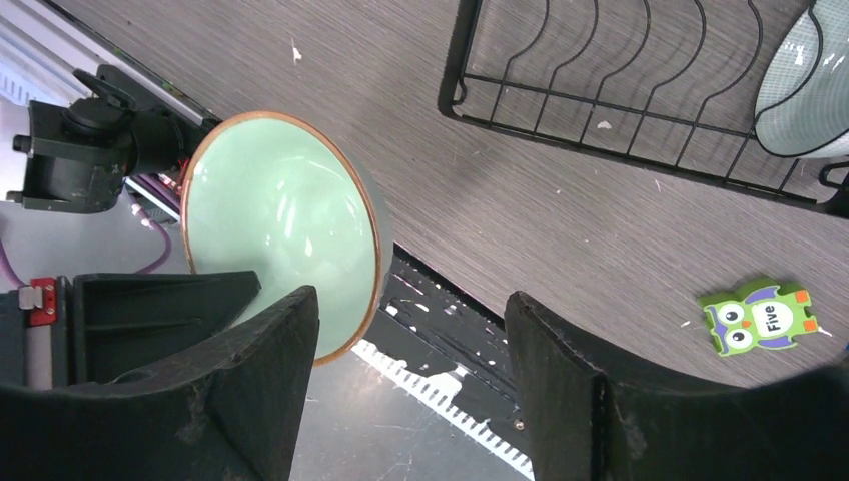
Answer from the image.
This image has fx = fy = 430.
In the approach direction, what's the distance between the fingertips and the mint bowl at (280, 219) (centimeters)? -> Approximately 8.1 centimeters.
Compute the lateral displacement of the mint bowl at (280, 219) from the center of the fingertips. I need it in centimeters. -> Roughly 7.2 centimeters to the left for the mint bowl at (280, 219).
